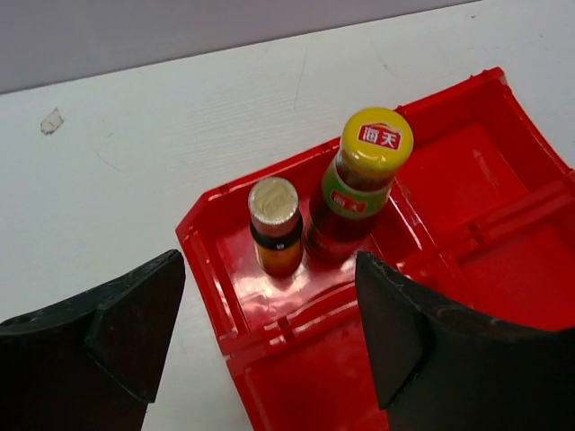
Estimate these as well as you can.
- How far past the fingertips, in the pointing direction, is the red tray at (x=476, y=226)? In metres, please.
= 0.082
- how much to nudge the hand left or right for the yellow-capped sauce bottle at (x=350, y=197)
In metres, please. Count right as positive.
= +0.044
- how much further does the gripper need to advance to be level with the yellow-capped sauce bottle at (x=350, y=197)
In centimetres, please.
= 5.1
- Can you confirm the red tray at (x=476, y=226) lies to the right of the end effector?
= yes
